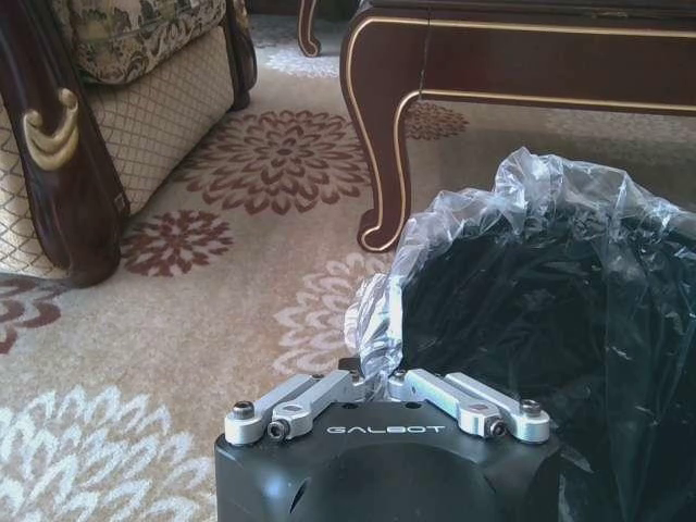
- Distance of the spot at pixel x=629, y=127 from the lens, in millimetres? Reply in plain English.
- The spot at pixel x=629, y=127 has a depth from the camera of 1329 mm.
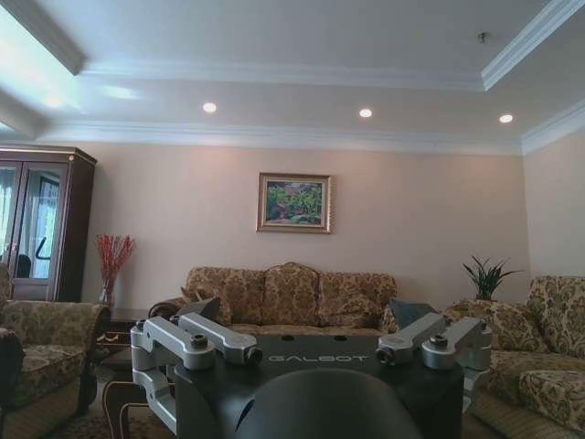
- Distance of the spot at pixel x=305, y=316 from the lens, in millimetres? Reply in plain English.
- The spot at pixel x=305, y=316 has a depth from the camera of 3379 mm.
